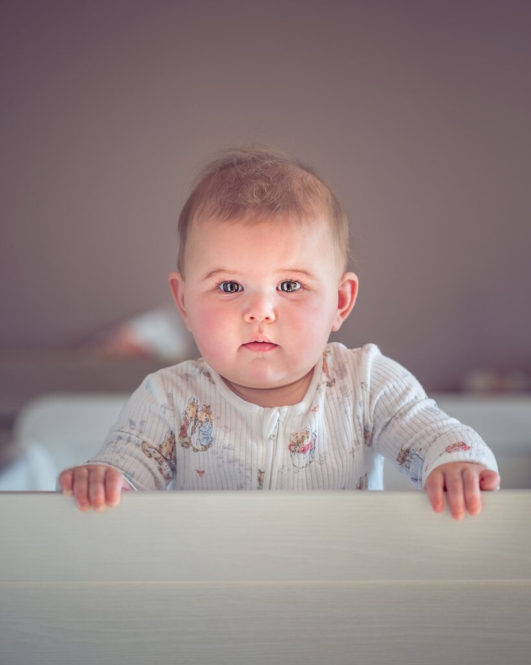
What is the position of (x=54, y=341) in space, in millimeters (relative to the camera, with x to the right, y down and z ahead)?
(-876, 39, 3125)

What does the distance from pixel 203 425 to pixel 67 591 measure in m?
0.32

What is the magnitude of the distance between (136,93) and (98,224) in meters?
0.55

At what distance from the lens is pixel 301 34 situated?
298 cm

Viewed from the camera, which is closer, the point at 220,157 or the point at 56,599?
the point at 56,599

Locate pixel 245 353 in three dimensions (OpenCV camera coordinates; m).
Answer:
(-0.02, 0.02, 0.77)

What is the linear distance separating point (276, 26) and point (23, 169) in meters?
1.17

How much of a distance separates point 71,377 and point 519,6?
7.24 ft

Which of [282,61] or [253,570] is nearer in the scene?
[253,570]

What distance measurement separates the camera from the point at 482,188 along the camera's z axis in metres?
3.00

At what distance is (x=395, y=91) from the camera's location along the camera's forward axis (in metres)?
2.99

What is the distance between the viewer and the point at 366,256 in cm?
298

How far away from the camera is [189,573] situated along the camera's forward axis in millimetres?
567

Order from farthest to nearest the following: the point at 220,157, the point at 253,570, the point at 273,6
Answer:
the point at 273,6 → the point at 220,157 → the point at 253,570

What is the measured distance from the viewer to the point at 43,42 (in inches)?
118

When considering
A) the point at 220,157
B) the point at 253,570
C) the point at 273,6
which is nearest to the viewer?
the point at 253,570

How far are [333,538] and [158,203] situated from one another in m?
2.62

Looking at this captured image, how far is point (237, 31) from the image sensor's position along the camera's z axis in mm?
2994

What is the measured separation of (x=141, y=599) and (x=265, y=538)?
0.11 meters

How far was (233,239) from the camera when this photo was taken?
763 millimetres

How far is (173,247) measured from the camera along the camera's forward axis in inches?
121

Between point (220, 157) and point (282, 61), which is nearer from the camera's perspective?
point (220, 157)

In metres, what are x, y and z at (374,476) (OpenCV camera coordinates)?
(0.14, 0.18, 0.95)
